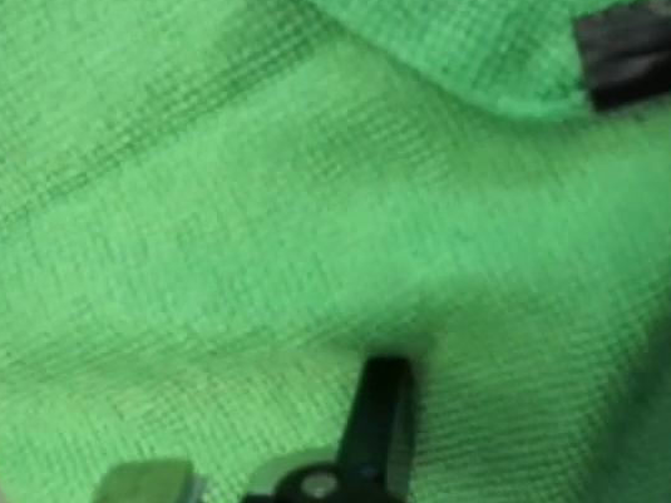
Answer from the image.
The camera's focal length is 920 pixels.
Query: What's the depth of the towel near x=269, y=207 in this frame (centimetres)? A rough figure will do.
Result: around 15 centimetres
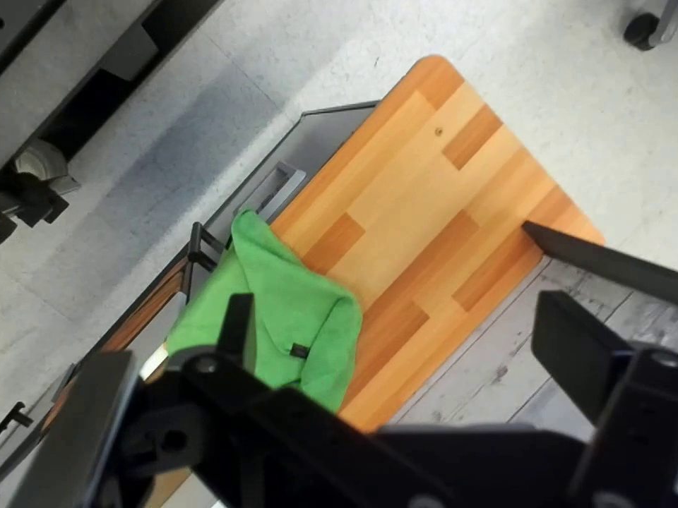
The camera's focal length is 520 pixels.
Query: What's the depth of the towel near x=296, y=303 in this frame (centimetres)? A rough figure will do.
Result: around 51 centimetres
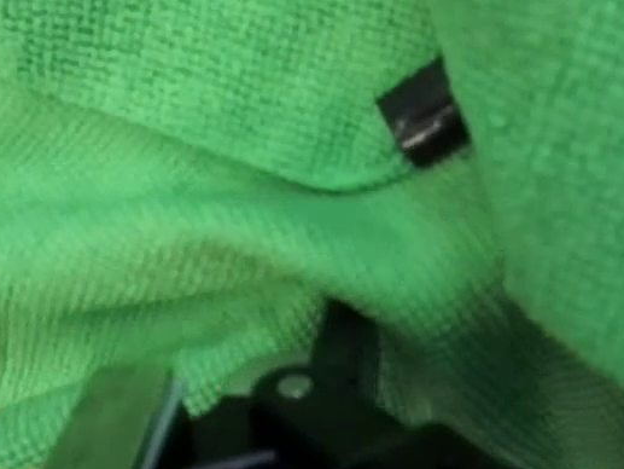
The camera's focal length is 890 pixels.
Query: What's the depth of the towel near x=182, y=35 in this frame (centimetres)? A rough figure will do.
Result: around 16 centimetres
